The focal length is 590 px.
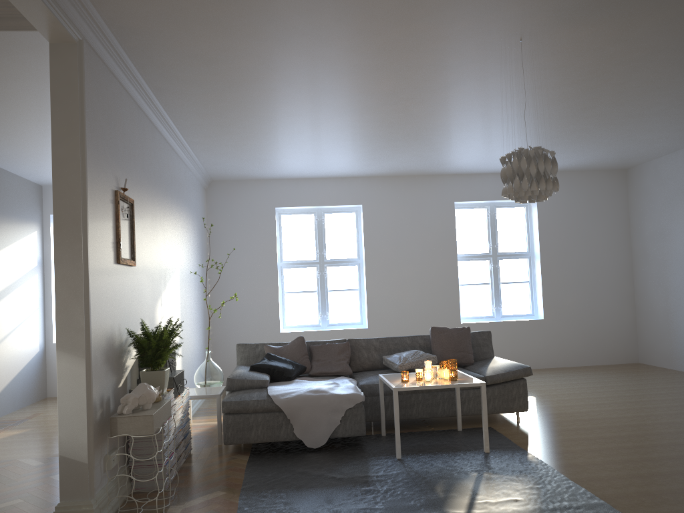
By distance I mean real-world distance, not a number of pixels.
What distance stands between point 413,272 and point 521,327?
1719 millimetres

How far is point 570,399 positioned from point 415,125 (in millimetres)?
3201

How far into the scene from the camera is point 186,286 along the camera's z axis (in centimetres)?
627

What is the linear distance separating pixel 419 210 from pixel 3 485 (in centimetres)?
591

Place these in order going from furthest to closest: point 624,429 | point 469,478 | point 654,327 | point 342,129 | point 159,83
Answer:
point 654,327, point 342,129, point 624,429, point 159,83, point 469,478

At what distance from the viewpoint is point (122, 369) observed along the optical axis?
3.78m

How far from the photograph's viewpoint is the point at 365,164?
7.45m

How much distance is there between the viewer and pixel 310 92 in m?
4.68

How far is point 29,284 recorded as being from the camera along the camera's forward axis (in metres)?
7.35

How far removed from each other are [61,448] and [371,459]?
6.74 feet

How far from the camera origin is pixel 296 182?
26.8ft

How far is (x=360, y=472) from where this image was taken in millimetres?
3918

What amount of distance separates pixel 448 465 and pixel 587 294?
5.36 metres

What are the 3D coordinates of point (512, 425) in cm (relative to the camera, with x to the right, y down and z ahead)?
(145, 136, 505)

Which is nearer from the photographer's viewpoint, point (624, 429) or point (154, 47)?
point (154, 47)

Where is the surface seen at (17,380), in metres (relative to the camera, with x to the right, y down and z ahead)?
(-3.80, 1.34, 6.94)

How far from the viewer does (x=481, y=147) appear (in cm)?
682

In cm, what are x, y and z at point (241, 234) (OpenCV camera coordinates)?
(-137, -43, 807)

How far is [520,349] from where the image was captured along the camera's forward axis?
8331mm

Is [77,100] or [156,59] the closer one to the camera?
[77,100]

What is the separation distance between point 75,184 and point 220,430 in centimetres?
247

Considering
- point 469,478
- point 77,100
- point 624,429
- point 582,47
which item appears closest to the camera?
point 77,100

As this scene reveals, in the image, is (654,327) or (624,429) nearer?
(624,429)
